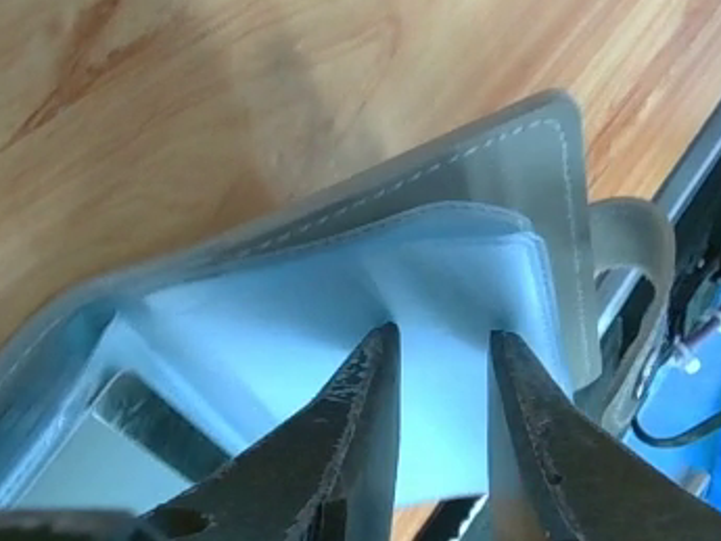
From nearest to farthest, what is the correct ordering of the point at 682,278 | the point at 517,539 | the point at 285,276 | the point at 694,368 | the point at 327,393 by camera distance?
the point at 517,539 → the point at 327,393 → the point at 285,276 → the point at 682,278 → the point at 694,368

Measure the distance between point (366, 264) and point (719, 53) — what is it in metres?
0.278

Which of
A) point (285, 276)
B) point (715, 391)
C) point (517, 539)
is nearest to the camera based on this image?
point (517, 539)

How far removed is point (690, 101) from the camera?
1.134 ft

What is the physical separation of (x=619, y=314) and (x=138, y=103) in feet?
0.930

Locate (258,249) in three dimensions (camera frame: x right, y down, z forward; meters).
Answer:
(-0.014, -0.003, 0.132)

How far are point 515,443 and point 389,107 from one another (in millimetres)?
104

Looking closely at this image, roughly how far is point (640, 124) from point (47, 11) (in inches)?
9.26

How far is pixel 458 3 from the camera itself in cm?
19.0

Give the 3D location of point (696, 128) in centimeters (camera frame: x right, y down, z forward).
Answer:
(14.1, -6.0, 36.6)

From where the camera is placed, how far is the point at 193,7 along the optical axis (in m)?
0.136

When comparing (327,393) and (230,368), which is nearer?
(327,393)

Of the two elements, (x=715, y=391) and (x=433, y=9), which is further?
(x=715, y=391)

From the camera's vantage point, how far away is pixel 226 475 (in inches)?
3.50

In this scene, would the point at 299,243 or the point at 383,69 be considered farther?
the point at 383,69

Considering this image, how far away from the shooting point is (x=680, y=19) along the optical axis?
30.2cm

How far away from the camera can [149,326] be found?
0.138 metres

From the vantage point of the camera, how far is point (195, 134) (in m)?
0.146

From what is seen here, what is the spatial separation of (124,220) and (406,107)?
0.235ft

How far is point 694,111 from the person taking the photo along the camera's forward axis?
1.161ft

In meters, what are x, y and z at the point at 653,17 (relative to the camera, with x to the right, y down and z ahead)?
(0.094, -0.081, 0.279)

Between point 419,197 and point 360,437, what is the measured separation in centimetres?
4.6

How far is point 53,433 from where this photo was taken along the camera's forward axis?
131 mm
